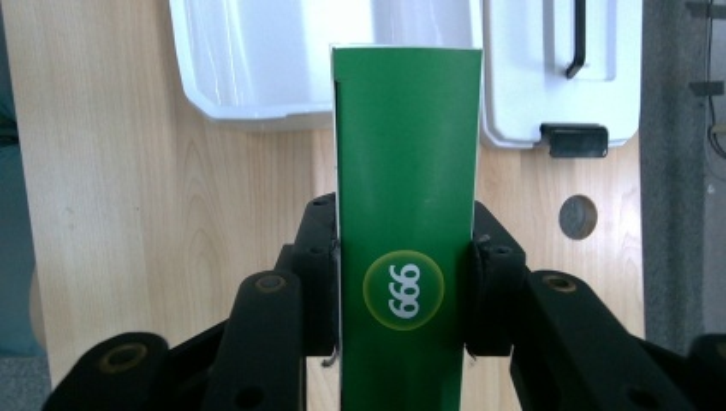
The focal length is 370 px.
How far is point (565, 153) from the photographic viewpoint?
1.161ft

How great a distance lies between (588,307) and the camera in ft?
0.215

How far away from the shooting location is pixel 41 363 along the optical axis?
0.897m

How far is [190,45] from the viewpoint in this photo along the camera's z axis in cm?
20.0

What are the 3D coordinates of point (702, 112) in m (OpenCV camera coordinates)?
(1.127, -0.307, 1.224)

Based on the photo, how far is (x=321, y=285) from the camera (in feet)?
0.251

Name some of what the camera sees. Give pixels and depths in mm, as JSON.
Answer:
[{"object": "flat green cardboard box", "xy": [406, 232], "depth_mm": 79}]

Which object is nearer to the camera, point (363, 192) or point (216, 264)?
point (363, 192)

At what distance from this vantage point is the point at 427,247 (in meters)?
0.080

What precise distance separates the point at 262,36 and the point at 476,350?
0.321 meters

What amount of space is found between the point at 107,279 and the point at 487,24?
15.86 inches

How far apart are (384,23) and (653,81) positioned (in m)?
1.250

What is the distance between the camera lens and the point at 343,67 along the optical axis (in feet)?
0.240

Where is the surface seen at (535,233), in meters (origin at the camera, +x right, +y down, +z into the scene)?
(0.183, 0.030, 0.393)

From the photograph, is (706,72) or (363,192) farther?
(706,72)

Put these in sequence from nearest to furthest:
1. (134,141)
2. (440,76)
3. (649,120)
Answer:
(440,76)
(134,141)
(649,120)

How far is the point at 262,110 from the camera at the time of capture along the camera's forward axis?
0.649 ft

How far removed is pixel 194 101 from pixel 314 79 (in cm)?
15.7
